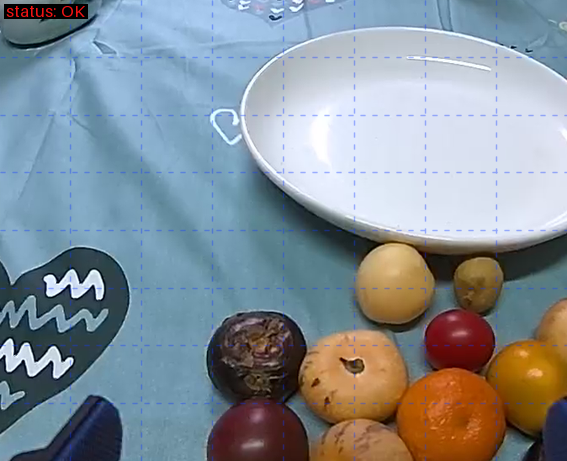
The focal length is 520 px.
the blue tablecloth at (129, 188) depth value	0.336 m
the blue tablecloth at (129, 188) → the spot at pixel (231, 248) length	0.094 m
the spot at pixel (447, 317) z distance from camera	0.223 m
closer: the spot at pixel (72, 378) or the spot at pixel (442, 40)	The spot at pixel (72, 378)
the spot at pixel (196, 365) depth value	0.239 m
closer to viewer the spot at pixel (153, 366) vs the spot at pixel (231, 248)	The spot at pixel (153, 366)
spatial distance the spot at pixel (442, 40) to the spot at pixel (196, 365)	0.335 m
